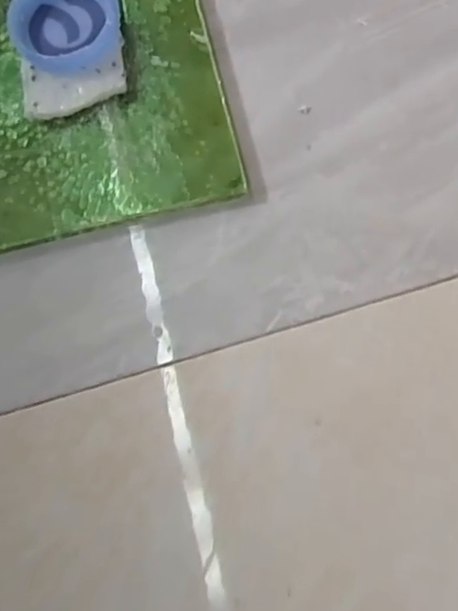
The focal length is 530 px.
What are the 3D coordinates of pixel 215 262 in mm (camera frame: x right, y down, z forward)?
(-3, -11, 129)

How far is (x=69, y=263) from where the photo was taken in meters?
0.13

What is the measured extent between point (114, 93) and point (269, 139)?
4.0cm

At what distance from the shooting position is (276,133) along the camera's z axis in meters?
0.13

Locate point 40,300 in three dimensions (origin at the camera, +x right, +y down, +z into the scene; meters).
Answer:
(-0.044, -0.003, 0.133)

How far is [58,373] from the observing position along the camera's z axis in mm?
131

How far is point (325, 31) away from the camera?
129 mm

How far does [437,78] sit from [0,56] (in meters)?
0.11

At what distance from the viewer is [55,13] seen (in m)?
0.13

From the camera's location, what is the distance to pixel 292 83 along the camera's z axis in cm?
12.9

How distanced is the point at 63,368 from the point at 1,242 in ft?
0.11

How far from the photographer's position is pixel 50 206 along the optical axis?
127 millimetres

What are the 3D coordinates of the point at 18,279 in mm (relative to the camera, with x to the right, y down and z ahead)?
(-49, -8, 133)

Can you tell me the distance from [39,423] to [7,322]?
0.079 feet

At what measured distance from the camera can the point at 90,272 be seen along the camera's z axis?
13.2 centimetres

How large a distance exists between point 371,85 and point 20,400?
11.2 cm

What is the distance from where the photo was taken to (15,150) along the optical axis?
127mm

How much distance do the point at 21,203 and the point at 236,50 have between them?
6.6cm
